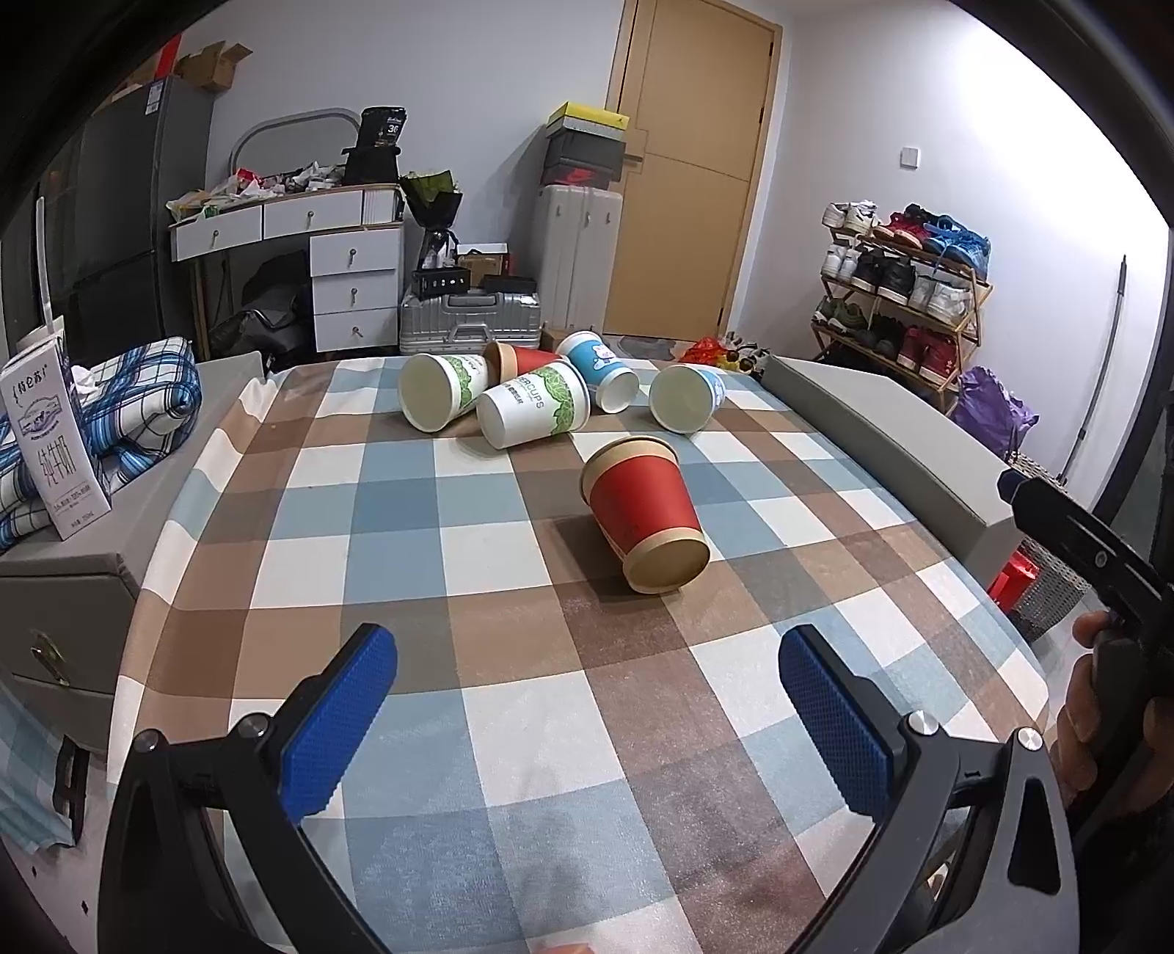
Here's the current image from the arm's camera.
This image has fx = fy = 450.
(1) Which is the more distant of the checked cloth at (596, 763) and the blue cup at (613, 385)? Answer in a sentence.
Solution: It's the blue cup.
(2) The red cup at (633, 488) width (m)? Answer in a sentence.
Solution: I'd estimate 0.057m.
(3) What's the distance from my viewpoint to the red cup at (633, 488) (m)? Answer in a sentence.
Solution: The red cup at (633, 488) sits about 0.272m away.
(4) How long would the red cup at (633, 488) be if I held it up to a ruler (m)? Tell me briefly.
Solution: Maybe 0.101m.
